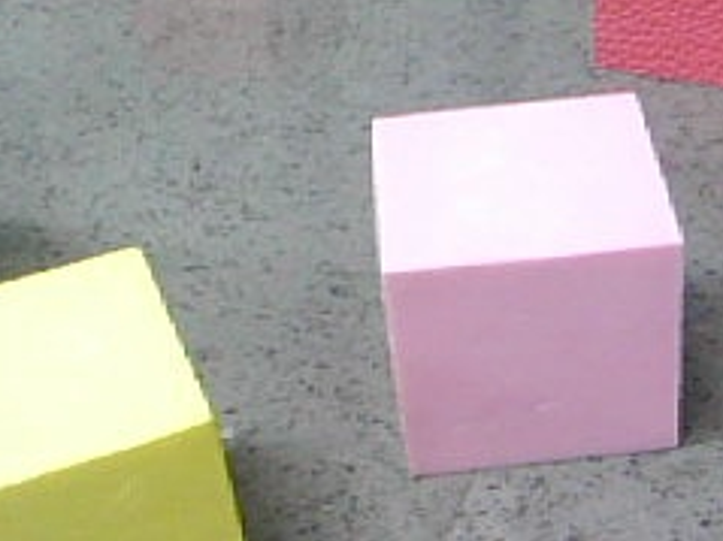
Operator: After rotating the image a quarter turn to the left, would the yellow cube at (43, 476) sit above or below the pink cube at (527, 234)?
[A] below
[B] above
Robot: [A]
Operator: With the camera turned upside down around its lens axis, which side of the yellow cube at (43, 476) would the pink cube at (527, 234) be on, right or left?
[A] left
[B] right
Robot: [A]
